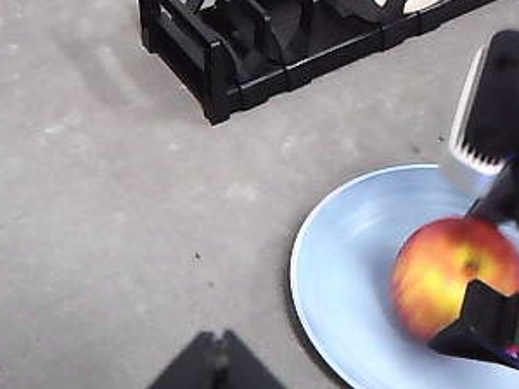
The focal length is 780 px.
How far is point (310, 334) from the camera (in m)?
0.458
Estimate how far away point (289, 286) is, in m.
0.512
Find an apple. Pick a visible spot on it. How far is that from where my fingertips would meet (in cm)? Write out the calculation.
Where the fingertips would meet: at (221, 386), depth ≈ 12.3 cm
Apple: at (450, 253), depth ≈ 45.4 cm
Forward = object depth - fingertip depth = 45.4 - 12.3 = 33.1 cm
Right of the fingertips ≈ 13.5 cm
Down from the fingertips ≈ 0.2 cm
Total distance = √(forward² + right² + down²) = √(33.1² + 13.5² + 0.2²) = 35.7 cm
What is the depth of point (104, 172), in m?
0.581
